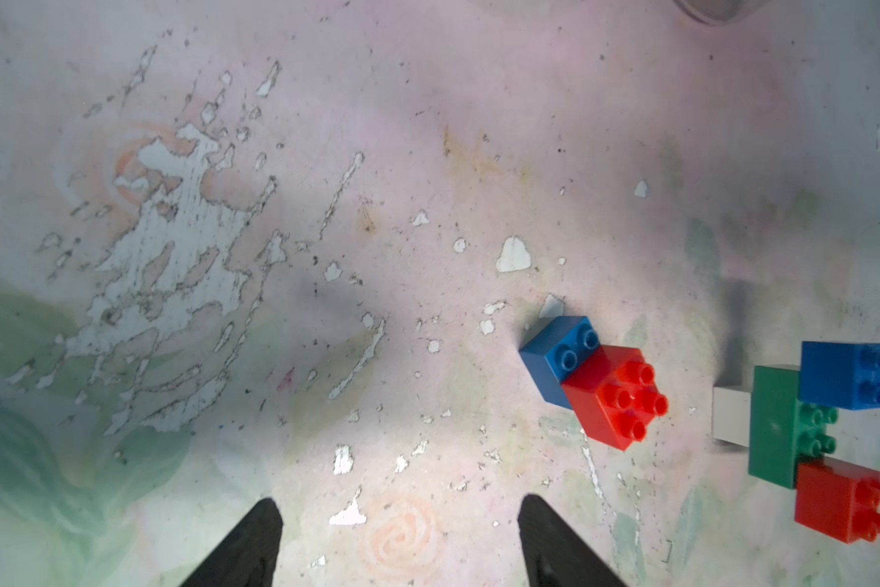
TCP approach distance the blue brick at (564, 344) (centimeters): 7.4
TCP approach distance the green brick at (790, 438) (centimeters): 7.0
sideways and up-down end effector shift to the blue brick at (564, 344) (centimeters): 8.0 to the right and 0.3 up
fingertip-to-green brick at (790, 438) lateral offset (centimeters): 21.4 to the right
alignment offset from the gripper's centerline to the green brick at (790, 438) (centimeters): 21.4 to the right and 5.0 down
